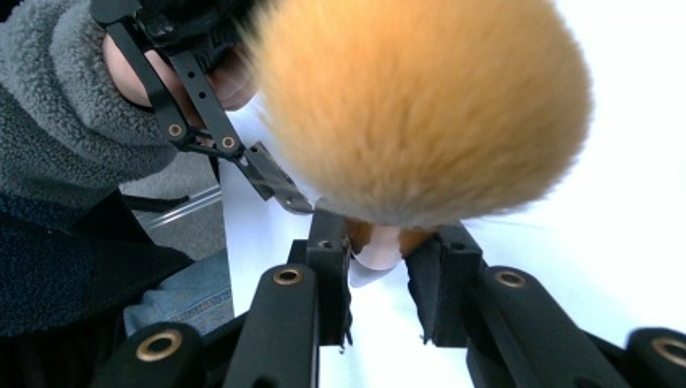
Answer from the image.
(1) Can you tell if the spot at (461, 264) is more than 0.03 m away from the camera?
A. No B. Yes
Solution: B
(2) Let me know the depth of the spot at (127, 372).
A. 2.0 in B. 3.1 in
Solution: A
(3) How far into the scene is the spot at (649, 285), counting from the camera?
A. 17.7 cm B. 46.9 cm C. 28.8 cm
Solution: A
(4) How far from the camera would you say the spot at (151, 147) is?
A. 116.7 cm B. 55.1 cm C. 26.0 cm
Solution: C
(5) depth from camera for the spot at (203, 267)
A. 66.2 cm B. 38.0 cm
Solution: B
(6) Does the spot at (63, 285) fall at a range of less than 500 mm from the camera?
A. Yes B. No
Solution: A
